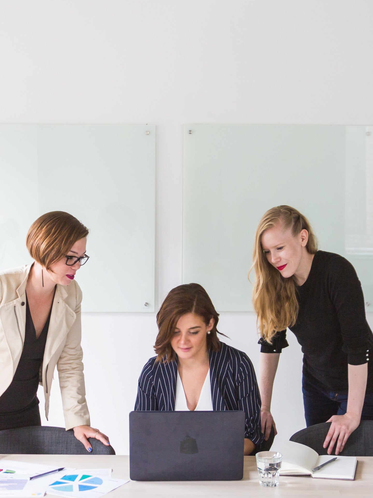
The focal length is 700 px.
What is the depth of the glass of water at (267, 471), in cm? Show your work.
Edge pixels: (268, 451), (268, 486)
Physical span ≈ 11.1 cm
Apparent span = 486 - 451 = 35 px
Distance from the camera = focal length · physical span / apparent span = 700 · 11.1 / 35 = 222.0 cm
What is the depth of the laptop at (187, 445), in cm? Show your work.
Edge pixels: (129, 439), (246, 440)
Physical span ≈ 36.8 cm
Apparent span = √((246 - 129)² + (440 - 439)²) = 117 px
Distance from the camera = focal length · physical span / apparent span = 700 · 36.8 / 117 = 220.2 cm
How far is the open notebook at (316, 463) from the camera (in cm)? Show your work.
Edge pixels: (281, 457), (356, 463)
Physical span ≈ 24.5 cm
Apparent span = √((356 - 281)² + (463 - 457)²) = 75 px
Distance from the camera = focal length · physical span / apparent span = 700 · 24.5 / 75 = 228.7 cm
